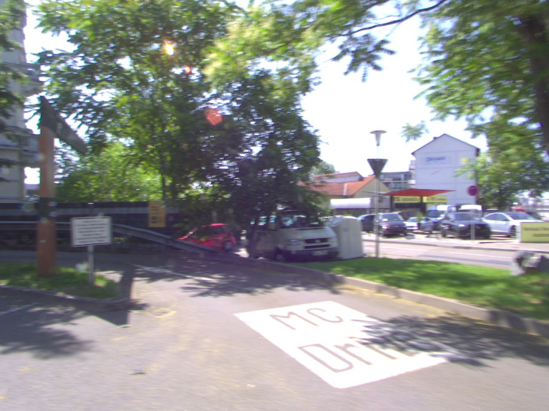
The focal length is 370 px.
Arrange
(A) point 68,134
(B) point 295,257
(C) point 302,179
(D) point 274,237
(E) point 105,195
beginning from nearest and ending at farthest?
(A) point 68,134 → (C) point 302,179 → (B) point 295,257 → (D) point 274,237 → (E) point 105,195

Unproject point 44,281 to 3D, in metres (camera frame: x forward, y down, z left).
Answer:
(6.23, 1.26, 3.92)

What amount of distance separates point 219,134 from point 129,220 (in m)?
5.69

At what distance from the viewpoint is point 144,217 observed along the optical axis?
12558mm

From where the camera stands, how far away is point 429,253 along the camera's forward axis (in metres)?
16.7

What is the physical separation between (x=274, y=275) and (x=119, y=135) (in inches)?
372

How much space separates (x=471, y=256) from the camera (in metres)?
15.3

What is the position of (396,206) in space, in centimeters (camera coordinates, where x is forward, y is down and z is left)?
(5182, 9, -1696)

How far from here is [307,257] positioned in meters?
10.9

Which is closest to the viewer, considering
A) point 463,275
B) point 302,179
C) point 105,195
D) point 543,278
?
point 543,278

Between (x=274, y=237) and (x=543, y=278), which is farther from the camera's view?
(x=274, y=237)

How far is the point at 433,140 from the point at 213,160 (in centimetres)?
6672

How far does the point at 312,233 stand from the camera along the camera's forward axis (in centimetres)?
1118

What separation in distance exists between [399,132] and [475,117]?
218cm

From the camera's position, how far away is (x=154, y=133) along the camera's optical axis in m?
14.0

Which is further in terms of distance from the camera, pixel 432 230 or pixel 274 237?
pixel 432 230

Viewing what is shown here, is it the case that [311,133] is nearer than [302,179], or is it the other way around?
[302,179]

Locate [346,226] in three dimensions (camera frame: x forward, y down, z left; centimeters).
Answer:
(1359, 73, -263)

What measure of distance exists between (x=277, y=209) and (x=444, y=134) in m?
65.9

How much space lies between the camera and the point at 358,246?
13843 millimetres

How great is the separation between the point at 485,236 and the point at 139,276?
21817mm

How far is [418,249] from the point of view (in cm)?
1849

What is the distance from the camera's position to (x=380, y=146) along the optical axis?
13540mm
